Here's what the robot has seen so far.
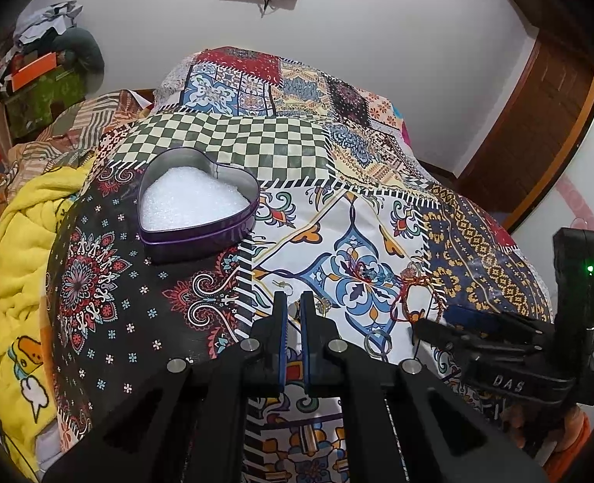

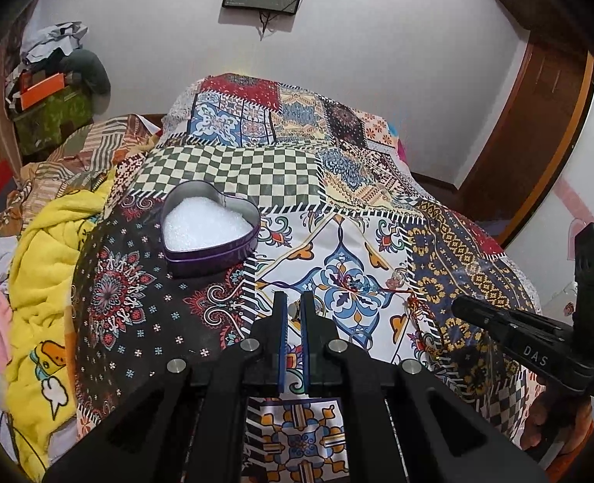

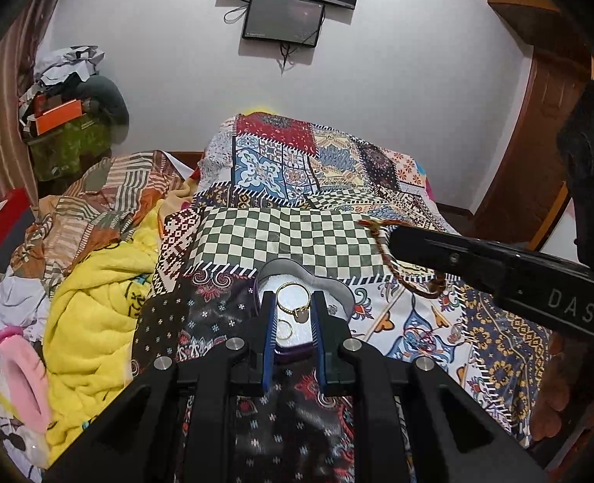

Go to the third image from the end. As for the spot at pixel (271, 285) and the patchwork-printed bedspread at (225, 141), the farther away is the patchwork-printed bedspread at (225, 141).
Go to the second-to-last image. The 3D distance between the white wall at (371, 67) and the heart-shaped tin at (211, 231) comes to 1540mm.
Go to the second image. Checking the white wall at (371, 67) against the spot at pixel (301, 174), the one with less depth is the spot at pixel (301, 174).
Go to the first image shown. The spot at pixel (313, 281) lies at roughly 178mm from the camera.
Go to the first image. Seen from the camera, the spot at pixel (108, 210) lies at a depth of 156mm.
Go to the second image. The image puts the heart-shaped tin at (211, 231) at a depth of 213mm.
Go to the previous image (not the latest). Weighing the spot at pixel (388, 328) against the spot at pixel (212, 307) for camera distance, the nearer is the spot at pixel (212, 307).
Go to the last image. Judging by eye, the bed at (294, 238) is 309mm from the camera.
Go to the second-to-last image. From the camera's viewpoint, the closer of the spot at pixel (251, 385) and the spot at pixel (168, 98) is the spot at pixel (251, 385).
